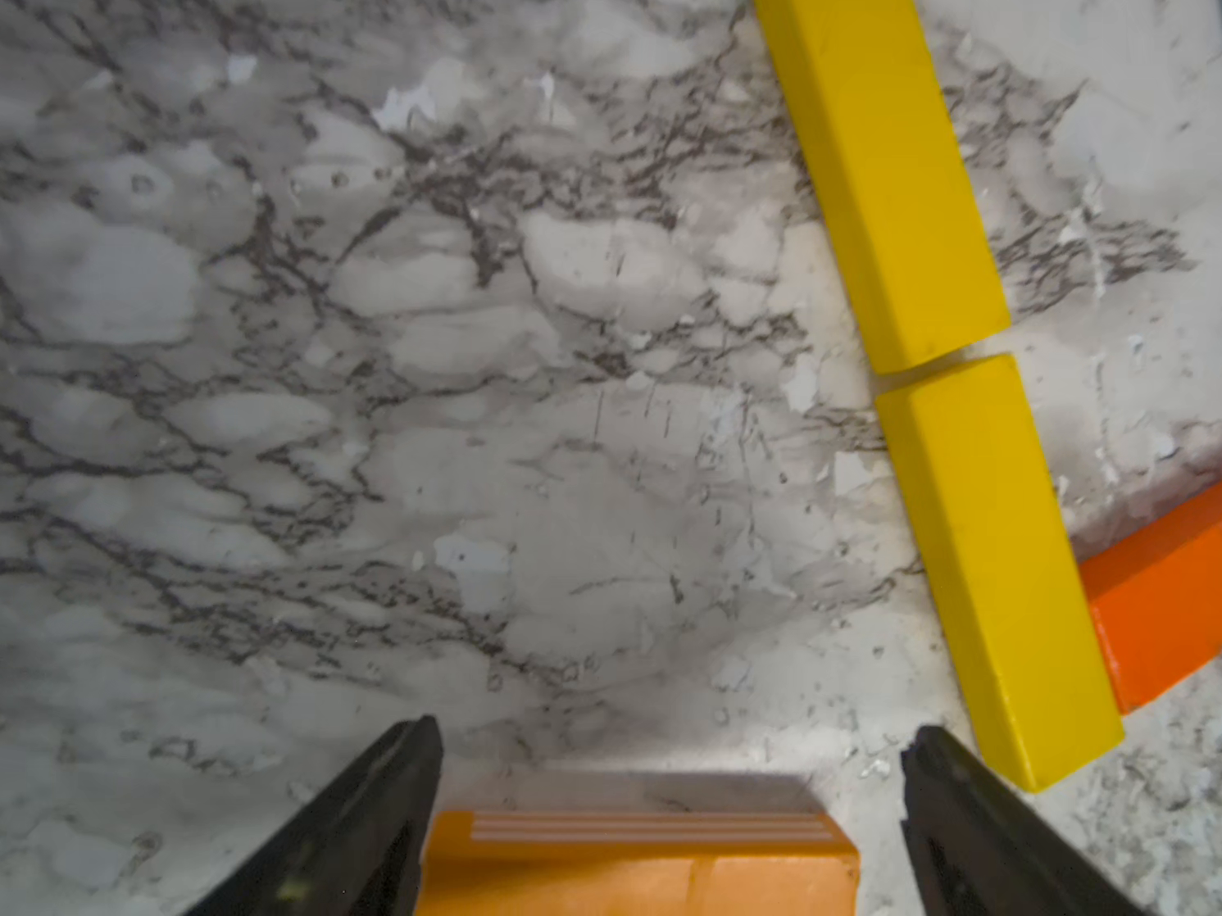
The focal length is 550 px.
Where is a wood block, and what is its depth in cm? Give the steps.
Position in the image: (975, 480)
Edges: (942, 373), (1064, 776)
Span in pixels = √((1064 - 942)² + (776 - 373)²) = 421 px
Real span ≈ 9.0 cm
Depth = focal length · real span / span in pixels = 550 · 9.0 / 421 = 11.8 cm
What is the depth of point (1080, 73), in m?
0.151
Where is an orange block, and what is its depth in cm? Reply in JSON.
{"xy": [1193, 582], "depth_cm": 13.5}
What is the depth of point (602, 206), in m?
0.122
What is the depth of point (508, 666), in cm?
11.5
